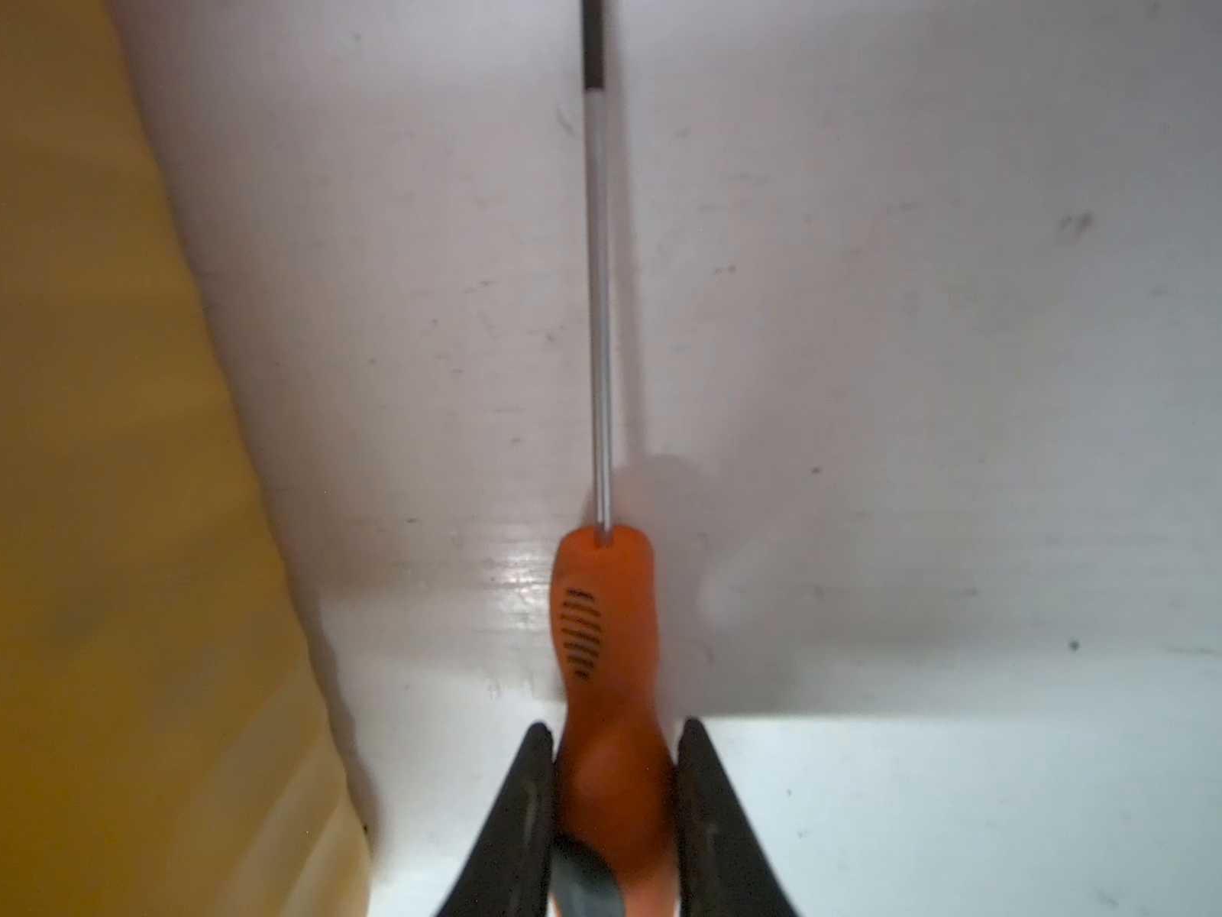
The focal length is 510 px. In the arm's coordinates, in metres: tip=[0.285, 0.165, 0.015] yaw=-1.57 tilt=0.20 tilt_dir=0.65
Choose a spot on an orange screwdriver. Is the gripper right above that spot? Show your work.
Orange screwdriver: pixel (613, 766)
Spot straight below the gripper: (609, 747)
Error right in the picture ≈ 0.002 m
Error up in the picture ≈ 0.011 m, ignoring height (the point only appears below the landing spot because of the viewpoint)
Picture right, in the arm's axes = (cos(yaw), sin(yaw)) = (cos(-1.57), sin(-1.57)) = (0.001, -1.000)
Picture up, in the arm's axes = (-sin(yaw), cos(yaw)) = (1.000, 0.001)
Move = error right × picture right + error up × picture up = 0.002 × (0.001, -1.000) + 0.011 × (1.000, 0.001) = (0.011, -0.002) m
New position = tip + move = (0.285, 0.165) + (0.011, -0.002) = (0.296, 0.163) m
Length of the move = √(0.011² + (-0.002)²) = 0.011 m
Lined up (within 0.02 m)? 0.011 < 0.02, so yes
